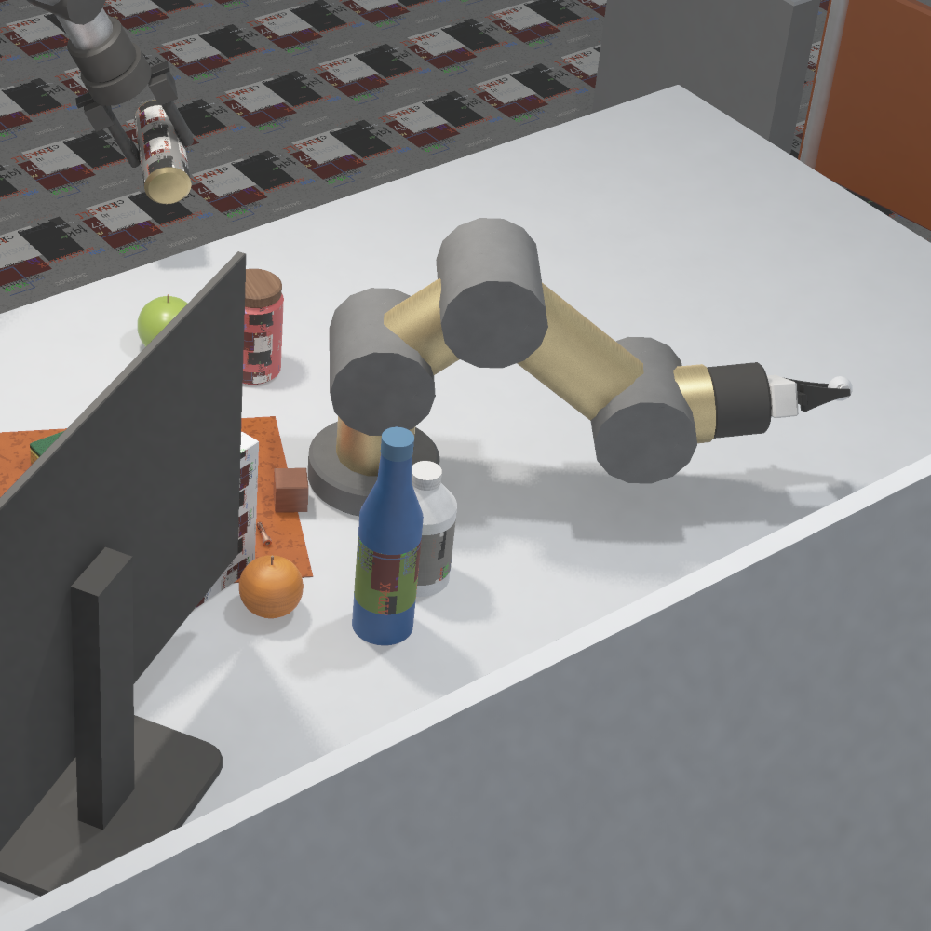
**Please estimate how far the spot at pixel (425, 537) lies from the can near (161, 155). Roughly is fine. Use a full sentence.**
The actual distance between the spot at pixel (425, 537) and the can near (161, 155) is close to 0.6 m.

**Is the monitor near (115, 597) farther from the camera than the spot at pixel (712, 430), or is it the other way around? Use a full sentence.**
Of the monitor near (115, 597) and the spot at pixel (712, 430), the one with the larger depth is the spot at pixel (712, 430).

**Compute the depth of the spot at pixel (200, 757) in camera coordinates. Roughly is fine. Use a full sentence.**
In this image, the depth of the spot at pixel (200, 757) is roughly 2.1 m.

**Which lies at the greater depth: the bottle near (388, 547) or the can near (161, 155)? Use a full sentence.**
Between the bottle near (388, 547) and the can near (161, 155), the object deeper in the scene is the can.

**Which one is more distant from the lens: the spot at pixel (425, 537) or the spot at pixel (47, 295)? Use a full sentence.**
For the spot at pixel (425, 537) versus the spot at pixel (47, 295), the deeper object is the spot at pixel (47, 295).

